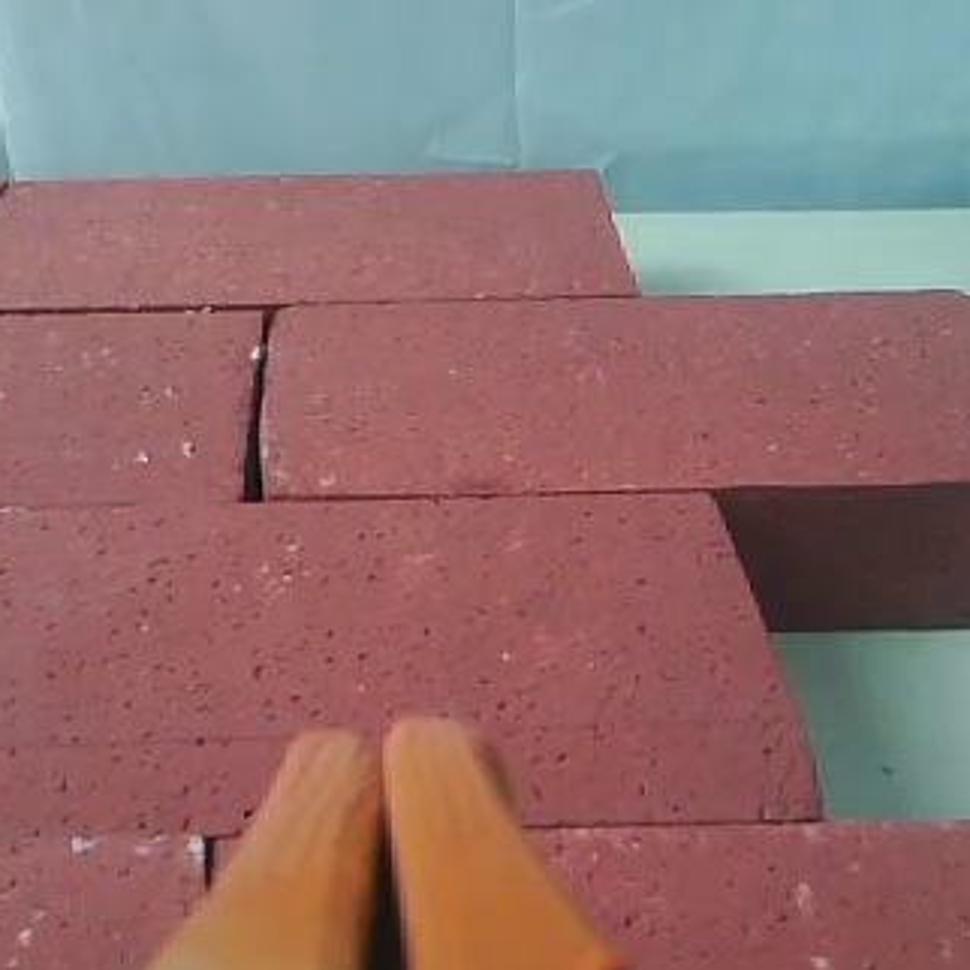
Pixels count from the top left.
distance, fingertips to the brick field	23 centimeters
